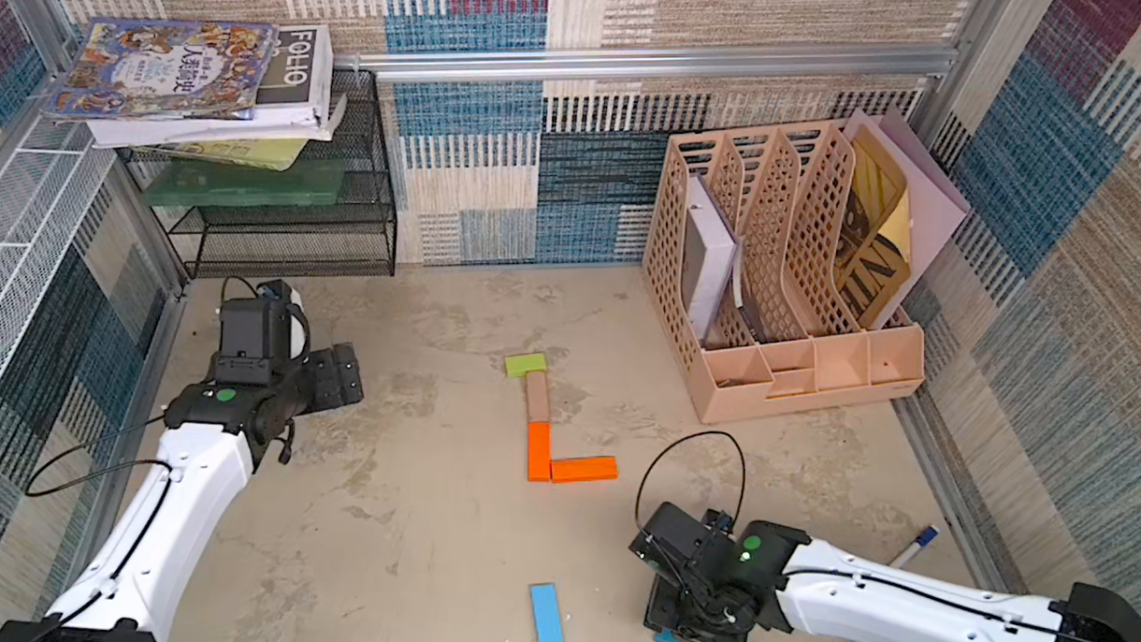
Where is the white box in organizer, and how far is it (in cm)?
(708, 246), 95.9 cm
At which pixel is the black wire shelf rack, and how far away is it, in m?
(216, 242), 1.210 m
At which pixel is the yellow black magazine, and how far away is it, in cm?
(873, 254), 99.6 cm
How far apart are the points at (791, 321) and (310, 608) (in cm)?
78.3
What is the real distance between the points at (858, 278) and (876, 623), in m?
0.65
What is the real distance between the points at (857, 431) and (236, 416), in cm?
87.0
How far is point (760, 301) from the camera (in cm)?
114.0
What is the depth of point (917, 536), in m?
0.92
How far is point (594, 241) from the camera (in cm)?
124.1
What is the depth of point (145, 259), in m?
1.19
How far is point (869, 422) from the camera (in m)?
1.03
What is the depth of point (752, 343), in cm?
101.6
